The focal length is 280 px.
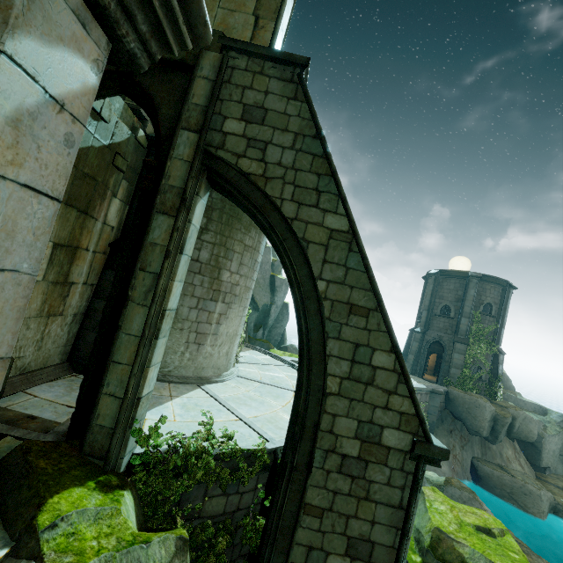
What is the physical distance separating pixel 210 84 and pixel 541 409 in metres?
34.0

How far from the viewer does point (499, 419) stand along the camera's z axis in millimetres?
20000

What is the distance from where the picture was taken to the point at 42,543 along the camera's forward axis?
10.5 feet

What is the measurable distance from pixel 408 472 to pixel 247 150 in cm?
601

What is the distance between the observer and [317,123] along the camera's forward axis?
16.1ft

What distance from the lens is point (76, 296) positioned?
25.5 feet

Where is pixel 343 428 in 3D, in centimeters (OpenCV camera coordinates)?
(101, 241, 460)

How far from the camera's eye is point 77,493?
3.76m

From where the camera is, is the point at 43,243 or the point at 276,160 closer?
the point at 43,243

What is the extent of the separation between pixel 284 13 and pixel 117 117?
16.5 feet

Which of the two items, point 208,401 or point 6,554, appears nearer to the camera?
point 6,554

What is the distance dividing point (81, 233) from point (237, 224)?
15.3ft

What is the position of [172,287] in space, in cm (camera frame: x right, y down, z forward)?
(-187, 10, 486)

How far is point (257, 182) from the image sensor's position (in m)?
4.88

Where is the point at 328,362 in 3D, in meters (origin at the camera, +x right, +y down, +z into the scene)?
(0.78, 1.35, 4.68)

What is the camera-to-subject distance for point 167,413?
7059 mm

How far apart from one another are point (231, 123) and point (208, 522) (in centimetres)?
758

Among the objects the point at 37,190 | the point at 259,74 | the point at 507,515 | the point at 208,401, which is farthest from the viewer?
the point at 507,515

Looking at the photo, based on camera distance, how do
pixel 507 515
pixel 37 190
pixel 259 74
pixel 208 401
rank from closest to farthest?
1. pixel 37 190
2. pixel 259 74
3. pixel 208 401
4. pixel 507 515

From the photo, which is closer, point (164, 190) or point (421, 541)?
point (164, 190)

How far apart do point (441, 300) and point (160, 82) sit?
2640 cm

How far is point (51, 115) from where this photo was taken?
130 cm

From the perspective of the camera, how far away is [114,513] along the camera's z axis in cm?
383
